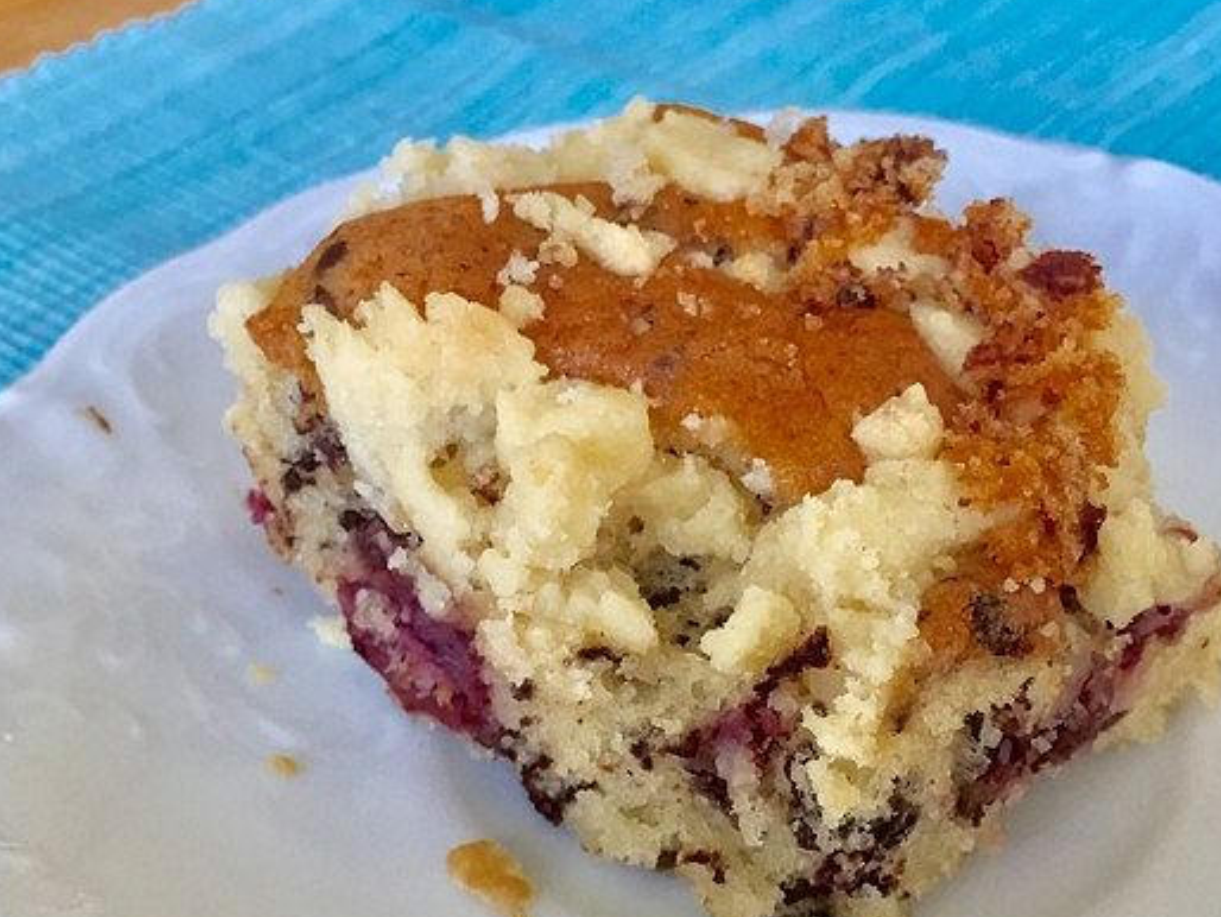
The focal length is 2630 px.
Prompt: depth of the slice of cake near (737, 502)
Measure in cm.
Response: 20.3 centimetres.

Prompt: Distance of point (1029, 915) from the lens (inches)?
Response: 8.4 inches.

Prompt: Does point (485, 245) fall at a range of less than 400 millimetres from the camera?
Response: Yes.

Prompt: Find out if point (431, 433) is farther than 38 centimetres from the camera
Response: No.

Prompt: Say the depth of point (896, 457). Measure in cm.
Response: 20.3 centimetres.

